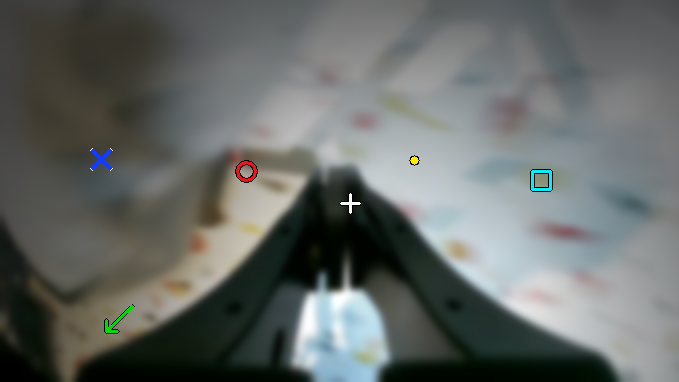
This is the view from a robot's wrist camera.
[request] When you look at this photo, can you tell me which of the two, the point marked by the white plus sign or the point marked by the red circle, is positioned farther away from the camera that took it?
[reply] point marked by the red circle
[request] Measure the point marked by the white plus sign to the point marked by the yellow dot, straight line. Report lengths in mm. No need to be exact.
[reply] 44
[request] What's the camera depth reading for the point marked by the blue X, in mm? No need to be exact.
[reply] 153
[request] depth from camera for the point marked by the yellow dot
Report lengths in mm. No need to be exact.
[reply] 122
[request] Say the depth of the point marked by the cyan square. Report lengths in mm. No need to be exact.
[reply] 115
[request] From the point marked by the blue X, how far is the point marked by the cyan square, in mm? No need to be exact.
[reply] 210
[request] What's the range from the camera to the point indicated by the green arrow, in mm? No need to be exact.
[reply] 199
